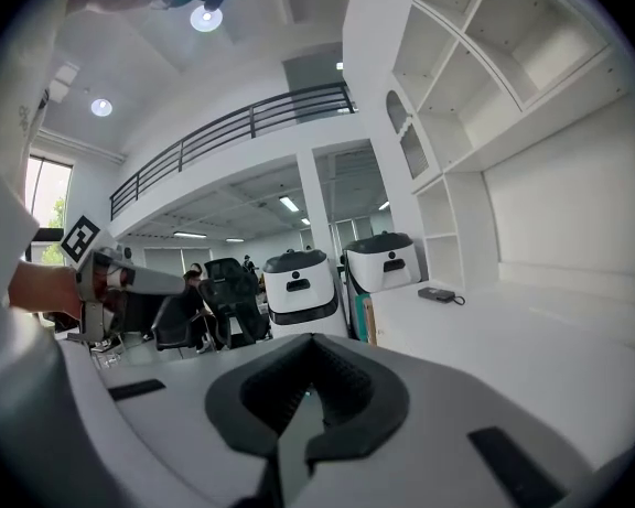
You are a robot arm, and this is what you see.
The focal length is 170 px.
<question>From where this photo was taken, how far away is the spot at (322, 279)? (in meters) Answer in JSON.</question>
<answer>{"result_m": 1.22}</answer>
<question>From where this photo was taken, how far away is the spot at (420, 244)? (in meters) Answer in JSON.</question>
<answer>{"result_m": 1.35}</answer>
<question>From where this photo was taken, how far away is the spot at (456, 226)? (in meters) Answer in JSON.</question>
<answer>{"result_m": 0.57}</answer>
